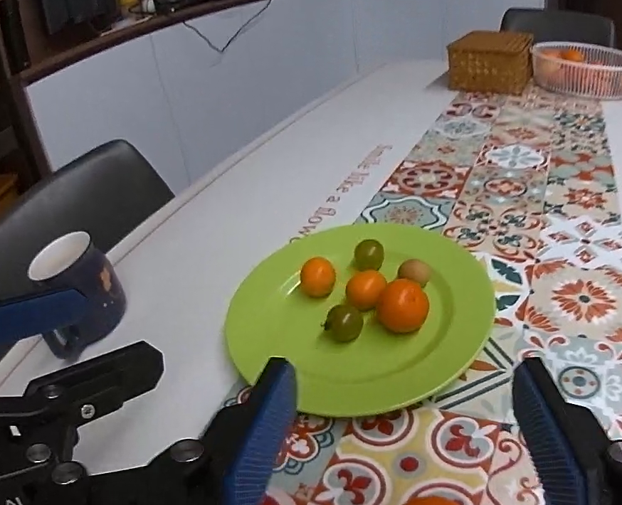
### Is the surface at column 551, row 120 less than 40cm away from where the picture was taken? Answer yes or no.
no

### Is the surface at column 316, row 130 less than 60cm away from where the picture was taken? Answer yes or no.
no

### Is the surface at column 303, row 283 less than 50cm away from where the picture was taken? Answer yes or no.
yes

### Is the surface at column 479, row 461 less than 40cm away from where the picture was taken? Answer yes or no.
yes

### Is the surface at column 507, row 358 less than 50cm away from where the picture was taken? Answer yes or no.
yes

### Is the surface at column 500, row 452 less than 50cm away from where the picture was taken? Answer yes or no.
yes

